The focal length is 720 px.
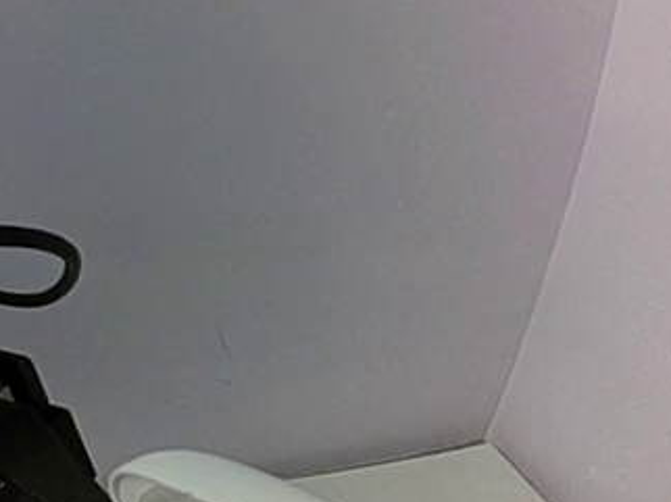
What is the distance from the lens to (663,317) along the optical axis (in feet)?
2.042

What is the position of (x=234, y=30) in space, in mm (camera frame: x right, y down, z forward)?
(-69, -157, 488)

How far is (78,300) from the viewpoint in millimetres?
517

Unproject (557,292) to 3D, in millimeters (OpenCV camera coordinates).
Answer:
(238, 45, 743)

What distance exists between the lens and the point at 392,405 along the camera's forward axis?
73.1 centimetres

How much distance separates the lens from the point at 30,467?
0.475 feet

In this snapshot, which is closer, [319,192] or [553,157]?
[319,192]

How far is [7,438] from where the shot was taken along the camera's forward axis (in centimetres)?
15.1

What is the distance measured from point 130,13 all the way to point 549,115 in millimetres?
410

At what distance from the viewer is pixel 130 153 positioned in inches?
19.29

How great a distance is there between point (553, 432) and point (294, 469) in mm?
281

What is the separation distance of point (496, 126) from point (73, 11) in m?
0.385

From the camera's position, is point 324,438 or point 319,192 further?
point 324,438

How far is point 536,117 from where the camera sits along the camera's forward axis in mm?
661

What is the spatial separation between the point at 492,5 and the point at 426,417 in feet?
1.409

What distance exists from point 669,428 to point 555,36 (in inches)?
14.79

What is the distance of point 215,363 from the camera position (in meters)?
0.602

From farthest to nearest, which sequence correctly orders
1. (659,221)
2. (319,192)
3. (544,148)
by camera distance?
(544,148)
(659,221)
(319,192)

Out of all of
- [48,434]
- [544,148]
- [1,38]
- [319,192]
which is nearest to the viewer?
[48,434]

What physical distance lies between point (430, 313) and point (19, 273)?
388 millimetres

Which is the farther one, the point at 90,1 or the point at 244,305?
the point at 244,305

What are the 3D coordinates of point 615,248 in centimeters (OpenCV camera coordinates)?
(27.7, 0.0, 67.3)

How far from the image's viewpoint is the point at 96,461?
589 mm
